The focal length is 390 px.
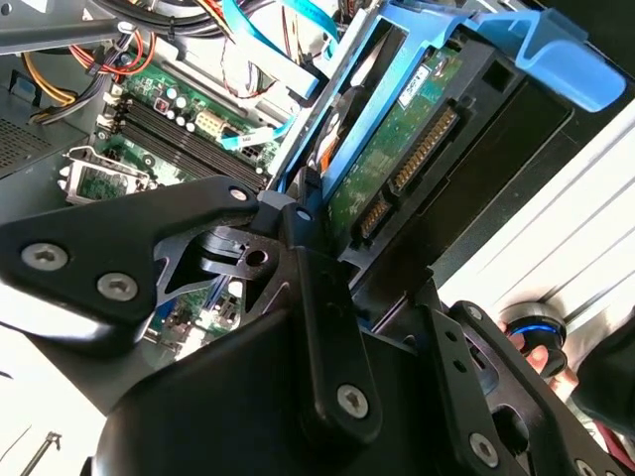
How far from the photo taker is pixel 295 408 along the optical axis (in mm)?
66

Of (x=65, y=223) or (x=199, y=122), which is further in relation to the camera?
(x=199, y=122)

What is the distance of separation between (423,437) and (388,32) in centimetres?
15.5

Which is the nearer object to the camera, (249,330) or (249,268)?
(249,330)

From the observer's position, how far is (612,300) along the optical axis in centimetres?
40.0

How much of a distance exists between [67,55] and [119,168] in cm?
9.9

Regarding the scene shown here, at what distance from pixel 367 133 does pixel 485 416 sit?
0.092 metres

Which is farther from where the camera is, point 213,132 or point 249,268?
point 213,132

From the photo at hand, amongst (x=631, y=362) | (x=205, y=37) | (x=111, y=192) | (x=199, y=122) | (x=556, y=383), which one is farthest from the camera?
(x=631, y=362)

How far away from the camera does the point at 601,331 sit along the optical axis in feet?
2.237

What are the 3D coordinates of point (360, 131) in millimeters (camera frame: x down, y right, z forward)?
(-37, 16, 140)

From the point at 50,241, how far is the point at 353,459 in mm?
64

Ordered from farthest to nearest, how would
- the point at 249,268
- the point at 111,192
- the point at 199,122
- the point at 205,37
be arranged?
the point at 111,192 → the point at 199,122 → the point at 205,37 → the point at 249,268

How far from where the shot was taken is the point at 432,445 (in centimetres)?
7.2

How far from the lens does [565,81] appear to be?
0.253 feet

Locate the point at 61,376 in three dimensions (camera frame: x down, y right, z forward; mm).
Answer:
(22, -40, 61)

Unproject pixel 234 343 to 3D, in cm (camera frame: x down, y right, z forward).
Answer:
(2.0, -1.5, 7.2)

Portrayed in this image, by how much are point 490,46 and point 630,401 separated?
2.639 feet

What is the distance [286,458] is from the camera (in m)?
0.058

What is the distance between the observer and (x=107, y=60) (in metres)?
0.294

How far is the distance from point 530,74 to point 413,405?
0.237 feet

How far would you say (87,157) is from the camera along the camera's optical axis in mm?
345

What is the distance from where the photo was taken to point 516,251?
38.5 centimetres
